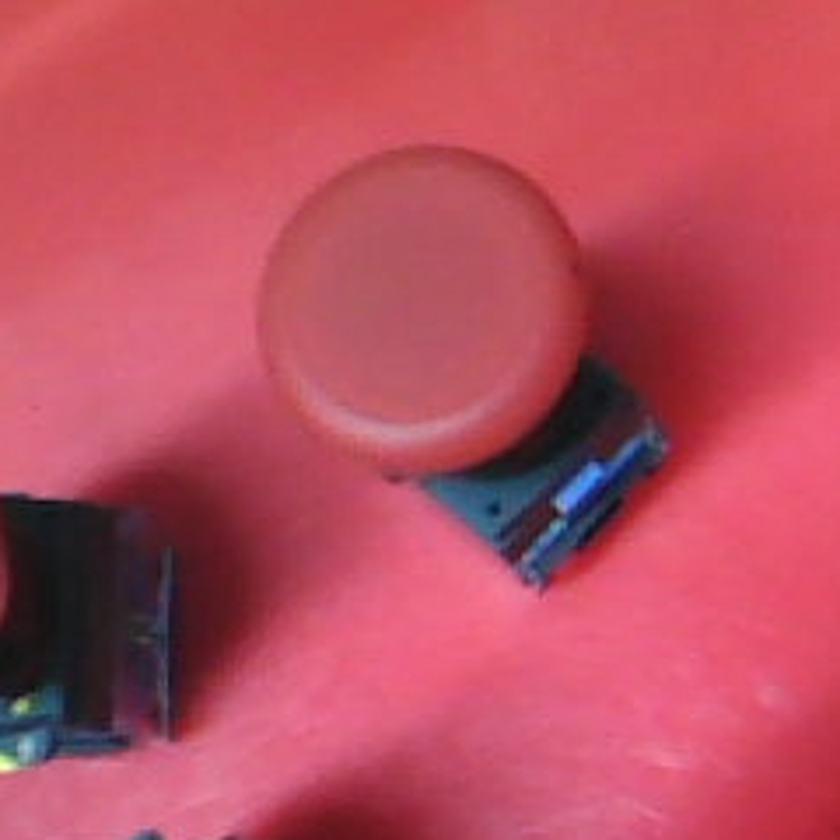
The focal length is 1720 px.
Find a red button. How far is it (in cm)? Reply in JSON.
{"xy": [425, 306], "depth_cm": 19.4}
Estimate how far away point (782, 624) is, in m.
0.256
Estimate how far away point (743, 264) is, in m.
0.266
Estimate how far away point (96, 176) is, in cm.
28.6
